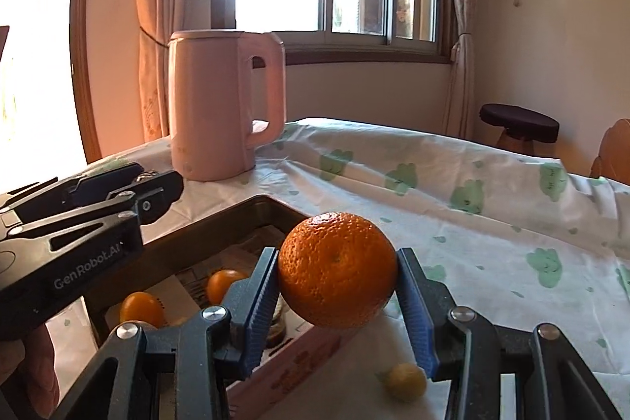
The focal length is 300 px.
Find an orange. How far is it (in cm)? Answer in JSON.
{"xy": [336, 261], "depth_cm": 10.0}
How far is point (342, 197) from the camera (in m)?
0.368
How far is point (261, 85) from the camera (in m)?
1.229
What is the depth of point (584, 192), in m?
0.294
